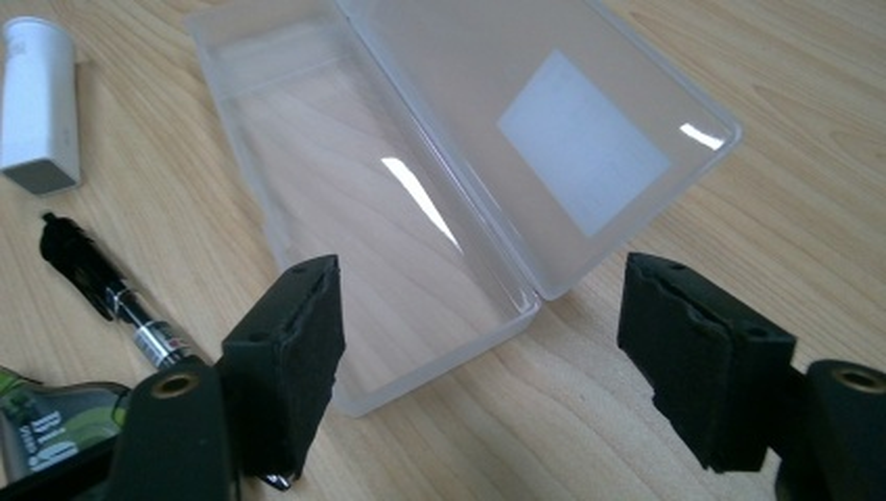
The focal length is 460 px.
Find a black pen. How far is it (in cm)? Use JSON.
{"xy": [70, 251], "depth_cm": 17.0}
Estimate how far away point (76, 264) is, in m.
0.168
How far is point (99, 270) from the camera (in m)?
0.166
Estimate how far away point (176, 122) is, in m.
0.213
